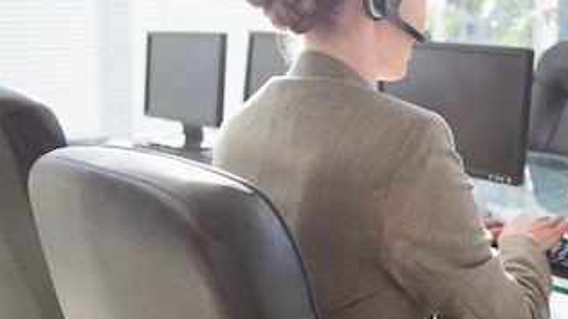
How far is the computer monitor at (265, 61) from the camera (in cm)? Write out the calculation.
Edges: (253, 31), (248, 99)
Actual span ~ 26.4 cm
Span in pixels = sqrt((253 - 248)**2 + (99 - 31)**2) = 68 px
Focal length ~ 960 px
Distance from the camera = focal length * actual span / span in pixels = 960 * 26.4 / 68 = 372.7 cm
